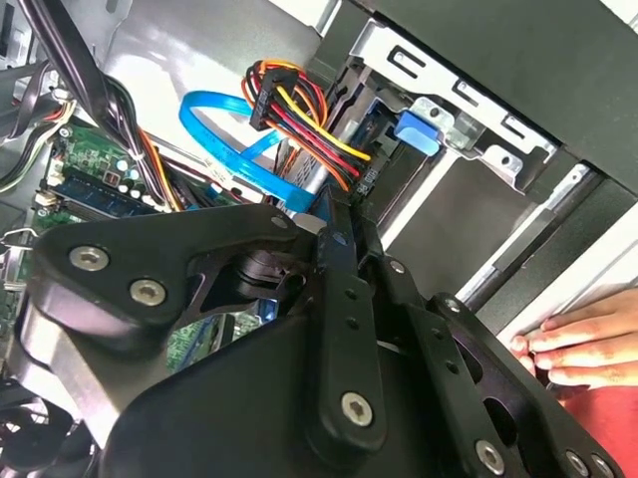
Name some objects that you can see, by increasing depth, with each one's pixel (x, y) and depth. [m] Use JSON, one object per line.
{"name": "silver metal bracket", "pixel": [381, 49], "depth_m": 0.122}
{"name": "multicolored power cable", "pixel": [302, 116], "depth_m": 0.150}
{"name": "blue flat cable", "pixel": [295, 198], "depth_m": 0.158}
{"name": "green circuit board", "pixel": [86, 149], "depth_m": 0.286}
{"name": "green circuit board", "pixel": [246, 323], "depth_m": 0.376}
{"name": "green circuit board", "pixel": [188, 345], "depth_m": 0.387}

